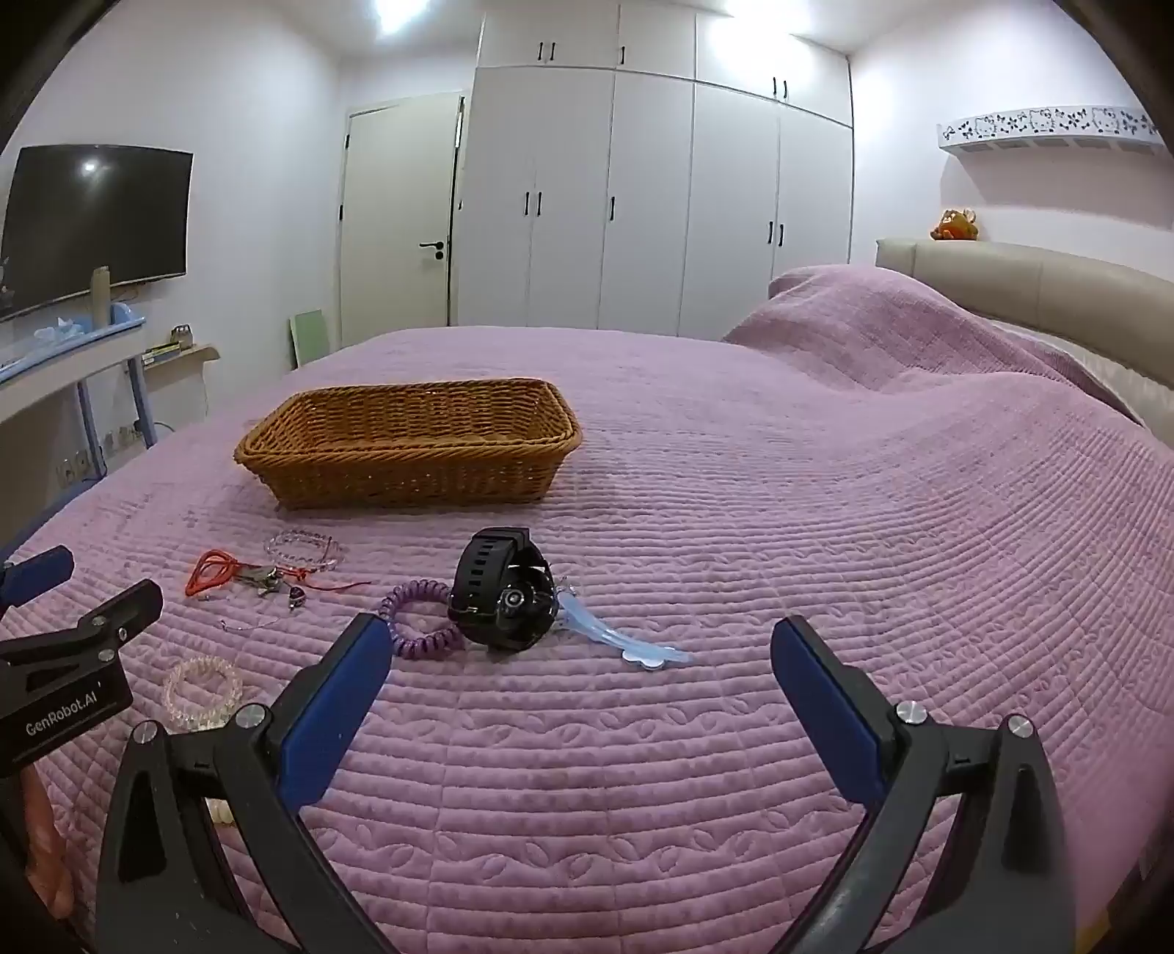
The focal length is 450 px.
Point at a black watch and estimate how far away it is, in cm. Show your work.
Position in the image: (503, 604)
Opposite edges: (492, 648), (524, 529)
Span in the image = √((524 - 492)² + (648 - 529)²) = 123 px
Actual span ≈ 6.1 cm
Distance = focal length × actual span / span in the image = 450 × 6.1 / 123 = 22.3 cm
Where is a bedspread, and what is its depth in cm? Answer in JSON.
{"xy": [874, 465], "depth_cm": 46.6}
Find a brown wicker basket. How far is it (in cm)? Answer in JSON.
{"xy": [434, 425], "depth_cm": 45.3}
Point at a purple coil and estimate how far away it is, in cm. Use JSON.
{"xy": [422, 591], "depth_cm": 25.0}
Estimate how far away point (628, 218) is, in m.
1.892
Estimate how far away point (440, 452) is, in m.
0.300
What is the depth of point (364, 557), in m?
0.279
